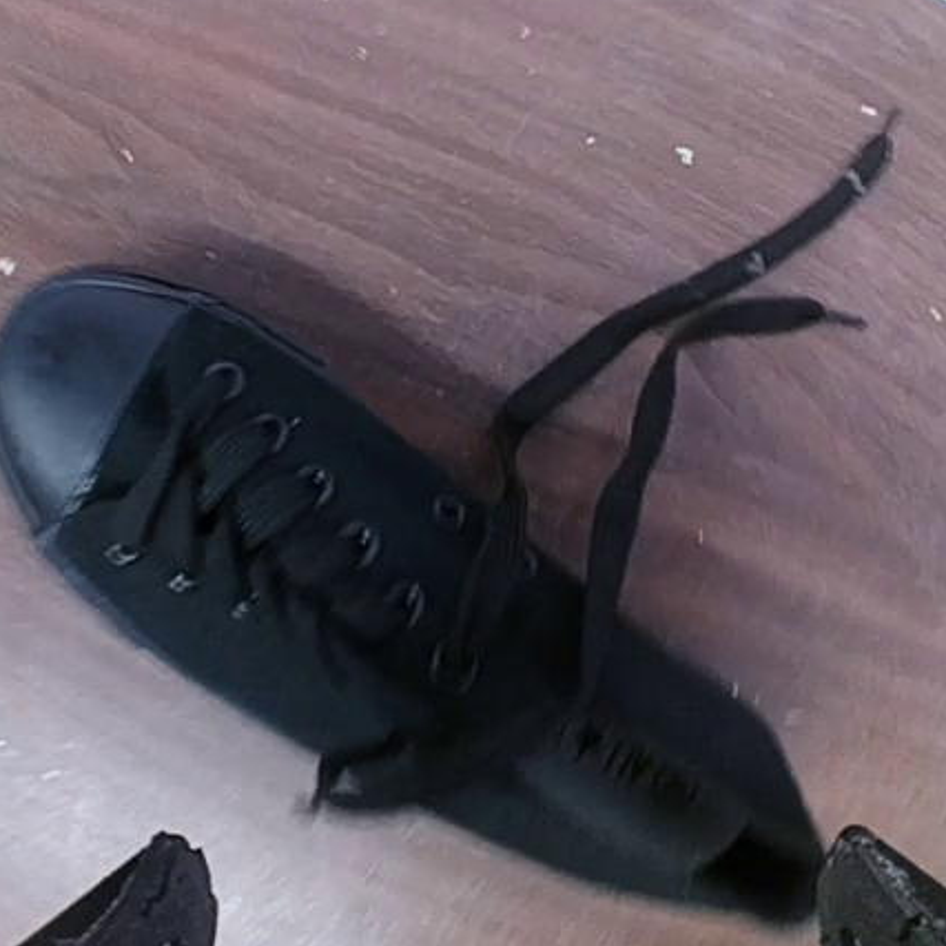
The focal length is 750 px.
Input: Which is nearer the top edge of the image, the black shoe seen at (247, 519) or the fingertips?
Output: The black shoe seen at (247, 519) is closer to the top edge than the fingertips.
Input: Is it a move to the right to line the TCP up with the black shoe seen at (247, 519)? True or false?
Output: False.
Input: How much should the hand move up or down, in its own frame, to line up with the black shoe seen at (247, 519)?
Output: Approximately 0.014 metres up.
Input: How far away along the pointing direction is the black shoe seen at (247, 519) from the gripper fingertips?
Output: 0.084 metres more.
